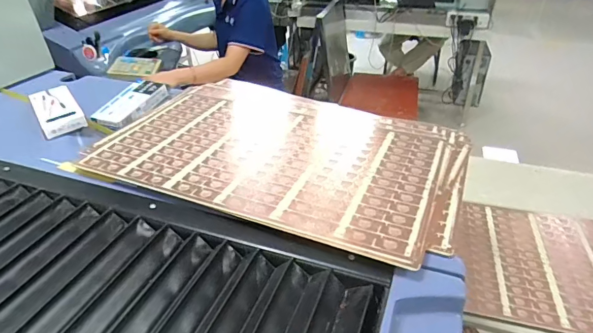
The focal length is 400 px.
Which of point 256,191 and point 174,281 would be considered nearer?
point 174,281

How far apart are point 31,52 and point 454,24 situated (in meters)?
2.037

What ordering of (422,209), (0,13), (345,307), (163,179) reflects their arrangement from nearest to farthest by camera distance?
(345,307) → (422,209) → (163,179) → (0,13)

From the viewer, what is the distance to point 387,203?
20.45 inches

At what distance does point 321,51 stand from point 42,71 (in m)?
1.379

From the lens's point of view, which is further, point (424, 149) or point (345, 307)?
point (424, 149)

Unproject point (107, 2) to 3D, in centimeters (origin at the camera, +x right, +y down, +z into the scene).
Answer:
(-83.6, -72.4, 177.7)

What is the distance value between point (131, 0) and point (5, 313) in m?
1.767

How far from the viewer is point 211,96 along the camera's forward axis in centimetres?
81.5

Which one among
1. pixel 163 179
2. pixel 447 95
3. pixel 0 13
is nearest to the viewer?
pixel 163 179

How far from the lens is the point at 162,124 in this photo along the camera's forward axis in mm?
715

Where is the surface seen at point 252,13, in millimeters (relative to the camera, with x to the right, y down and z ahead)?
(-166, -571, 1505)

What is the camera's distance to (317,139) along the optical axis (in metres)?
0.664

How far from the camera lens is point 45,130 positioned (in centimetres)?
70.1

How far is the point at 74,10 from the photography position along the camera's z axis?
1.736 meters

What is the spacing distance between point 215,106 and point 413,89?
185.2cm

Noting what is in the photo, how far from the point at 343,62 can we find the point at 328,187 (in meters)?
2.010

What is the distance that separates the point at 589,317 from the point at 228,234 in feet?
1.892

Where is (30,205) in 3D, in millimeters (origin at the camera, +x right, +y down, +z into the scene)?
(-370, 54, 559)

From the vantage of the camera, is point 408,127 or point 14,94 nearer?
point 408,127

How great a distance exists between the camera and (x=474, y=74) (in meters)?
2.384

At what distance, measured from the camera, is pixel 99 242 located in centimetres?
50.1

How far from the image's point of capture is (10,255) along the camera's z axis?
1.571ft
